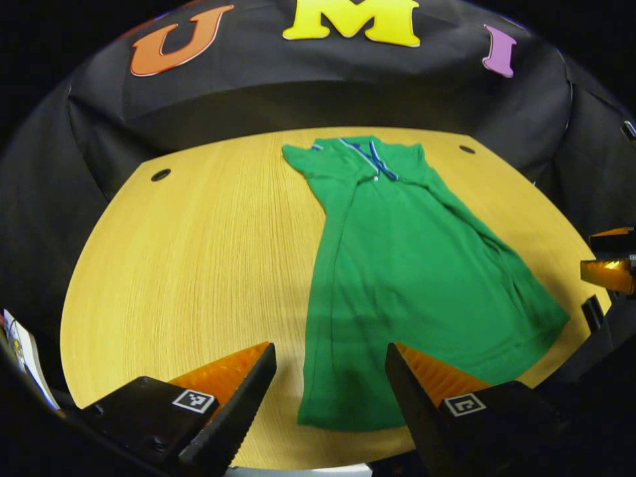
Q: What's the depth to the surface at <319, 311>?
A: about 18.7 cm
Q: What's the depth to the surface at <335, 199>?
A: about 28.6 cm
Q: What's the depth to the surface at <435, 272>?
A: about 20.7 cm
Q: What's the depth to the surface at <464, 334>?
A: about 15.4 cm
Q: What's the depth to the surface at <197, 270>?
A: about 22.3 cm
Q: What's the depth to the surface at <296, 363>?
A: about 15.7 cm
